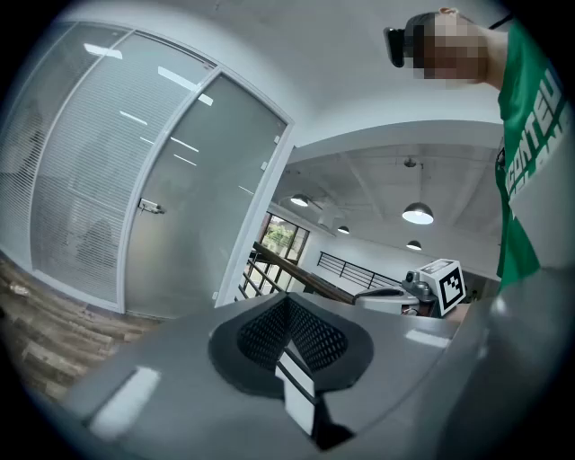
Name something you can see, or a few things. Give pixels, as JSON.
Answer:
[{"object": "small metal handle", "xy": [149, 206]}, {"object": "frosted glass door", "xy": [201, 211]}]

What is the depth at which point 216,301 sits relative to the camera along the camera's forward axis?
119.6cm

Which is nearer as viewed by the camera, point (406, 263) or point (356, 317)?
point (356, 317)

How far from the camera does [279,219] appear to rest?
5.890 m

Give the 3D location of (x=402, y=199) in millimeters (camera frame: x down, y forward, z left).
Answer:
(-772, 3291, -3395)

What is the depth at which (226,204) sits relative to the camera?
1120mm

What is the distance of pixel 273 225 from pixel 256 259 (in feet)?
5.130

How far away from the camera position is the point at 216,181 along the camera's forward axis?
3.388 feet

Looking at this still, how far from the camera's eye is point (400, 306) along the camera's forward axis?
0.156 metres

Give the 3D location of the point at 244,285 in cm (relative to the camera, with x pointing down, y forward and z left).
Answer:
(251.6, 522.7, 181.8)

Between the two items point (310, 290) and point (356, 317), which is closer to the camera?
point (356, 317)

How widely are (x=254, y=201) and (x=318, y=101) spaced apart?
65.54 inches

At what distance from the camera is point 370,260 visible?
18.317 feet

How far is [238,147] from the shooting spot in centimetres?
107.7

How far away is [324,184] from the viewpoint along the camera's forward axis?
4.582 m

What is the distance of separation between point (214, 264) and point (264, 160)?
1108 mm

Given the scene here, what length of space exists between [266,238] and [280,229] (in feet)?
2.527

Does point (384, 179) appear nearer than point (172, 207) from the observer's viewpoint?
No
